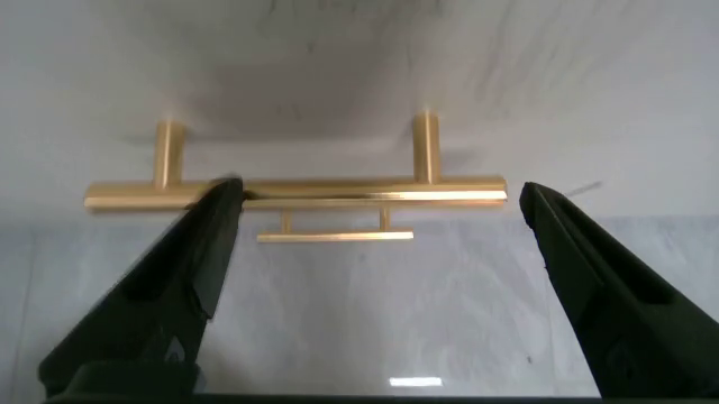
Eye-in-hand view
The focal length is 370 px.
The z-distance from the camera to point column 353, row 271 is 54 centimetres.
The real-world distance between point column 539, row 366 and point column 224, row 370 is approximately 45 centimetres.
The distance between the lens and point column 369, row 266 is 54 centimetres.
